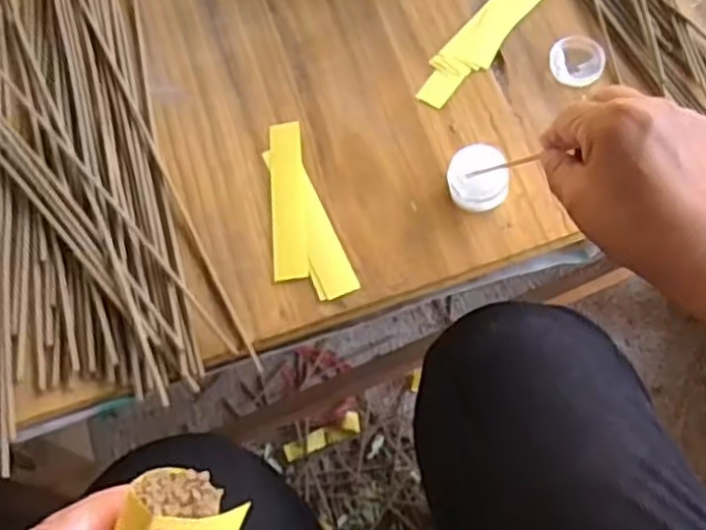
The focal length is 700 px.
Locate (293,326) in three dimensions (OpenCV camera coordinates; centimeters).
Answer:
(-3.3, 3.5, 42.4)

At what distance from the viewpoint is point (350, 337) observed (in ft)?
2.876

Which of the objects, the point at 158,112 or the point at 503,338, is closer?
the point at 503,338

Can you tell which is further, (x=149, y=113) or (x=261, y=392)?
(x=261, y=392)

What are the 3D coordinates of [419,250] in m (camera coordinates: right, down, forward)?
(0.041, -0.009, 0.430)

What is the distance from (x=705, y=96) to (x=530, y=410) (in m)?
0.239

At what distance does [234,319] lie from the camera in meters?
0.426

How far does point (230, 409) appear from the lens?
0.855 metres

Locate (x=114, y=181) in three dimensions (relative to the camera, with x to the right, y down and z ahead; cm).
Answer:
(-14.5, -5.3, 46.9)

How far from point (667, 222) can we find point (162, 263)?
11.67 inches

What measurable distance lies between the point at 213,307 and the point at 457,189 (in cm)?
15.9

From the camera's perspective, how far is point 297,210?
45.3 cm

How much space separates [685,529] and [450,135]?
0.898ft

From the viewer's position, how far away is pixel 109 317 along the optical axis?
0.433 m

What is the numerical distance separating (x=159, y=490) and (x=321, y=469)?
63.0cm

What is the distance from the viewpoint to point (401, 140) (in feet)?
1.522

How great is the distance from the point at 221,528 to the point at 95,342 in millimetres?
254

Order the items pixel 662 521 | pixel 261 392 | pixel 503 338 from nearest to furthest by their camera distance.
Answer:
1. pixel 662 521
2. pixel 503 338
3. pixel 261 392

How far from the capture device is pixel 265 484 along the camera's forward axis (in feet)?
1.506

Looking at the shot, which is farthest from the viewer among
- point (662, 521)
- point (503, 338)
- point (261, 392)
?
point (261, 392)

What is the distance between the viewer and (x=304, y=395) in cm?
84.6

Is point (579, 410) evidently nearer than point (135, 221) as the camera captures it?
Yes

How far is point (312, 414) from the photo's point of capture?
2.735 ft
